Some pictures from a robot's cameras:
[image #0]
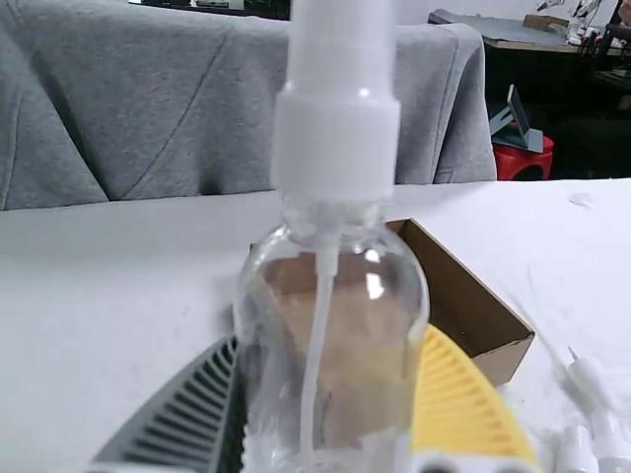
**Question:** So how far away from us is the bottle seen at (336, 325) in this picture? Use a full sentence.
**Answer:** The picture puts the bottle seen at (336, 325) at a depth of 8.5 cm.

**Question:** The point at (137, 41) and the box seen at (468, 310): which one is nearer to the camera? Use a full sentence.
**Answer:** Of the point at (137, 41) and the box seen at (468, 310), the camera is closer to the box seen at (468, 310).

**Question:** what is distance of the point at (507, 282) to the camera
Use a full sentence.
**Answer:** Along the camera's viewing axis, the point at (507, 282) is 41.4 cm out.

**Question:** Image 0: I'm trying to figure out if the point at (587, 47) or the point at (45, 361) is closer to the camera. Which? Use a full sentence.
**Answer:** Between the point at (587, 47) and the point at (45, 361), the one closer to the camera is the point at (45, 361).

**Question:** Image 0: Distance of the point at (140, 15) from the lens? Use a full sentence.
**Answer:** The range from the camera to the point at (140, 15) is 38.2 cm.

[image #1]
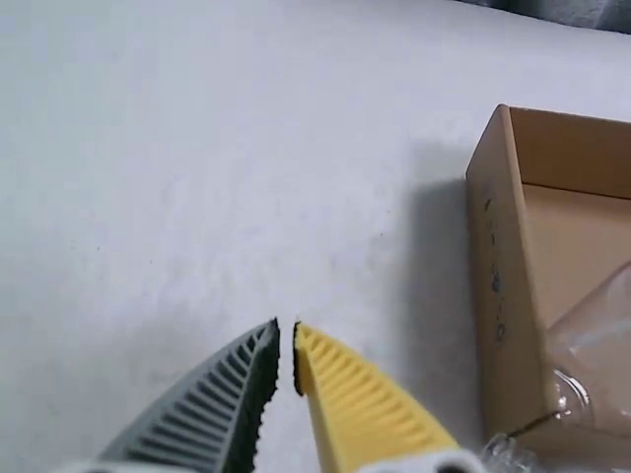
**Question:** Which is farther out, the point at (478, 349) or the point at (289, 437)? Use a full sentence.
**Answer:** Given the point at (478, 349) and the point at (289, 437), the farther one from the lens is the point at (478, 349).

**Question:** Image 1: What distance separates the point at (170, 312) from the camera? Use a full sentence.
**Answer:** The point at (170, 312) sits 20.6 cm from the camera.

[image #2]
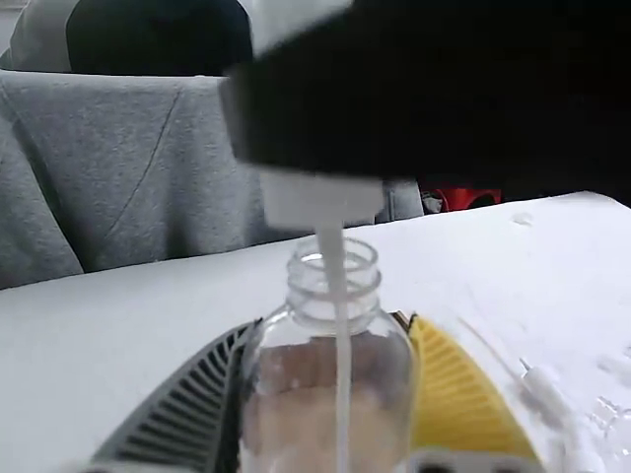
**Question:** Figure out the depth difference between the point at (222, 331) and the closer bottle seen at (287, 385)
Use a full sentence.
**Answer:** The additional distance from the camera to the point at (222, 331), beyond the bottle seen at (287, 385), is 30.2 cm.

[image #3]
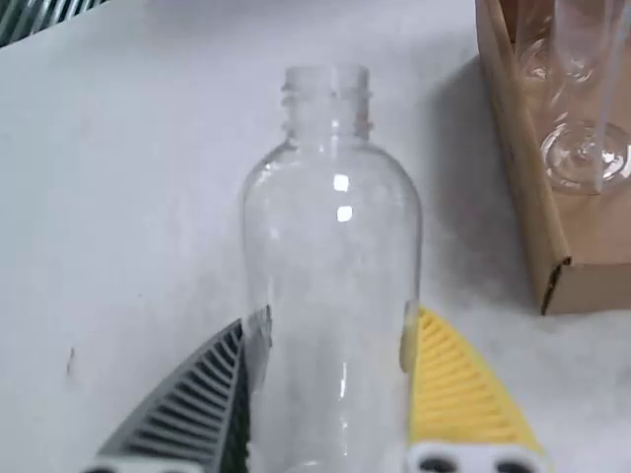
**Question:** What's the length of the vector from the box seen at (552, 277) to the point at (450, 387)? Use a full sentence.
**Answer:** The vector from the box seen at (552, 277) to the point at (450, 387) has a length of 5.3 cm.

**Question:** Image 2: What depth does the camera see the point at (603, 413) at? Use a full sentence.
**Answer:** The point at (603, 413) sits 31.6 cm from the camera.

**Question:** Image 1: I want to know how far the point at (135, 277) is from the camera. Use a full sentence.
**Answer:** The range from the camera to the point at (135, 277) is 21.6 cm.

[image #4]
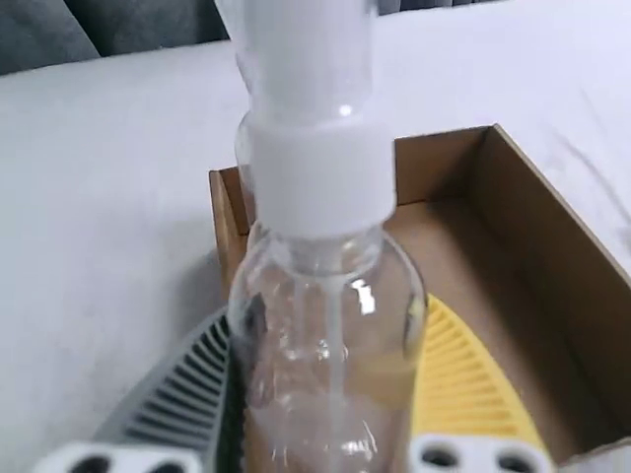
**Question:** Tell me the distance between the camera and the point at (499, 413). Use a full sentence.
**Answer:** The camera is separated from the point at (499, 413) by 11.3 cm.

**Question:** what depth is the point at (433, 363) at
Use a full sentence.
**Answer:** The point at (433, 363) appears at a camera distance of 13.1 cm.

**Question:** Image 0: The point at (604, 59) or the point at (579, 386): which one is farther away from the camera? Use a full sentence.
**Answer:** In terms of distance to the camera, between the point at (604, 59) and the point at (579, 386) the larger belongs to the point at (604, 59).

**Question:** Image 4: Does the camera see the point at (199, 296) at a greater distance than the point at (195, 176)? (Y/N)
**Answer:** N

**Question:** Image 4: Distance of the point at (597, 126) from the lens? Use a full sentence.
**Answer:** The distance between the lens and the point at (597, 126) is 32.6 cm.

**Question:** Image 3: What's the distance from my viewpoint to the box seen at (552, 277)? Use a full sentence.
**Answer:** The range from the camera to the box seen at (552, 277) is 14.0 cm.

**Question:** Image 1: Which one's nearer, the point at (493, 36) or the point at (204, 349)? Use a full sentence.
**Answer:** In the comparison between the point at (493, 36) and the point at (204, 349), the closer to the camera is the point at (204, 349).

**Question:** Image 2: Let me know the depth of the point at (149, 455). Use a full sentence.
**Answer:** Relative to the camera, the point at (149, 455) sits at a depth of 7.6 cm.

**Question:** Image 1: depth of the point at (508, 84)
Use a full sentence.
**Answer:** From where the picture was taken, the point at (508, 84) is about 32.3 cm away.

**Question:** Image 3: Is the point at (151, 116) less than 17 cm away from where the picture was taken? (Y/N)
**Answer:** N

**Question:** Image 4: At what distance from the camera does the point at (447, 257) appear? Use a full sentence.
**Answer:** The depth of the point at (447, 257) is 26.3 cm.

